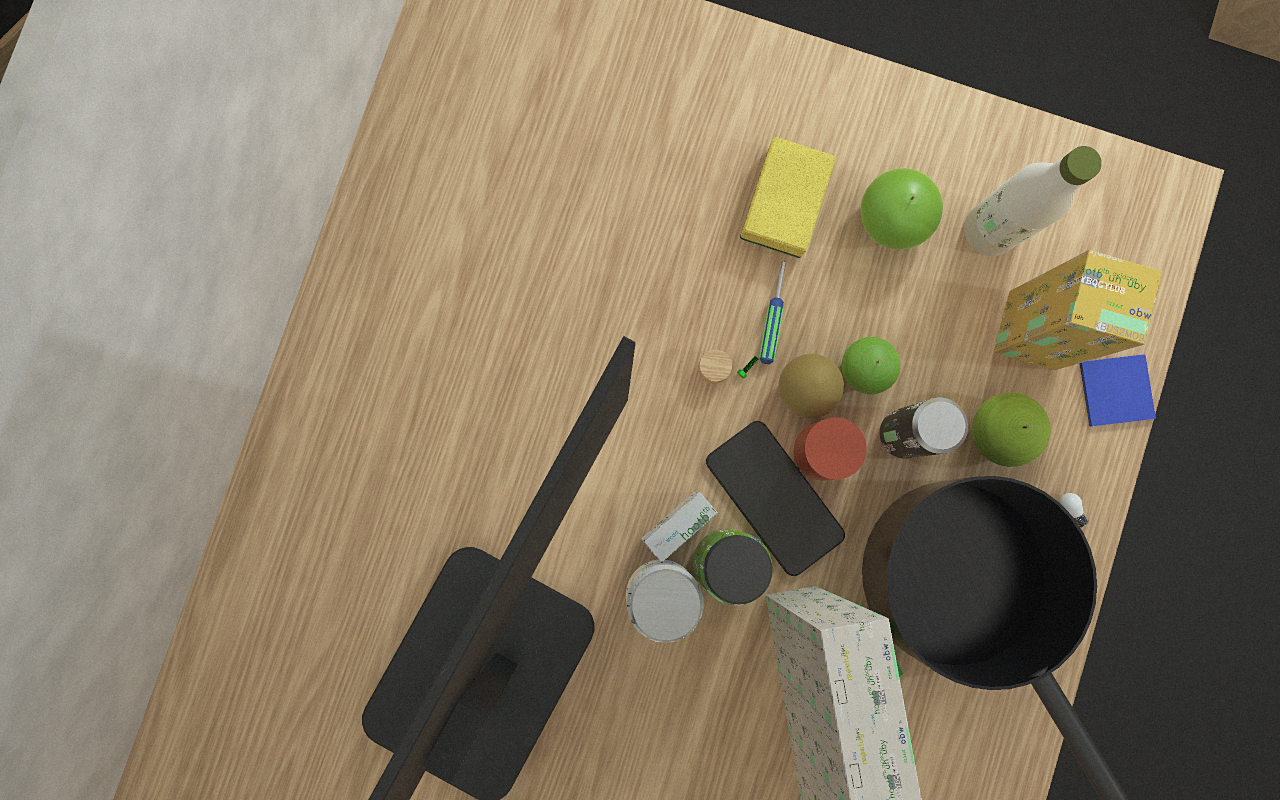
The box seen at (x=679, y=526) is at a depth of 1.044 m.
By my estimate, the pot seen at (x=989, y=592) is 1.123 m from the camera.
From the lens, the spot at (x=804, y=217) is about 1.121 m away.
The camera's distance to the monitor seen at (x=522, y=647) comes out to 1.101 m.
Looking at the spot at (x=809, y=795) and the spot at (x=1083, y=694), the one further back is the spot at (x=1083, y=694).
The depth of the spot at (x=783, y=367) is 1.143 m.
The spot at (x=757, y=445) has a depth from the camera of 1.127 m.
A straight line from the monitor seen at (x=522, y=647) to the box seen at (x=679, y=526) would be 0.213 m long.
